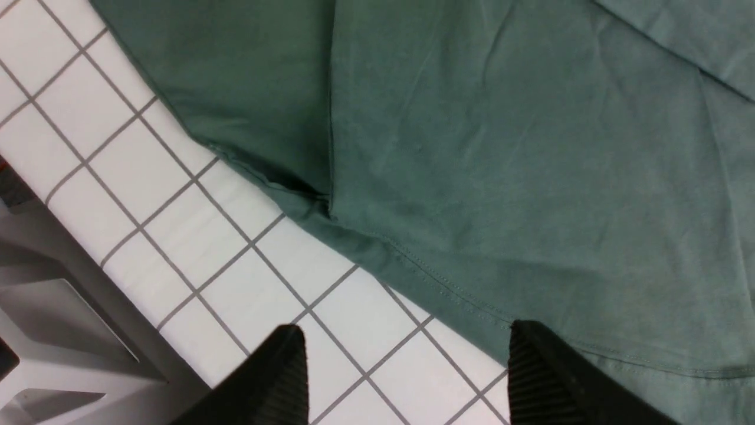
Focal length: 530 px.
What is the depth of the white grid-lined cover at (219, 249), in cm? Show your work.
Physical size ≈ 9.6 cm
Edges: (154, 324), (266, 197)
Size in the image = √((266 − 154)² + (324 − 197)²) = 169 px
Depth = focal length × physical size ÷ size in the image = 530 × 9.6 ÷ 169 = 30.1 cm
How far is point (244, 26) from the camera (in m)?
0.298
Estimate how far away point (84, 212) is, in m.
0.306
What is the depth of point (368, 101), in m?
0.291
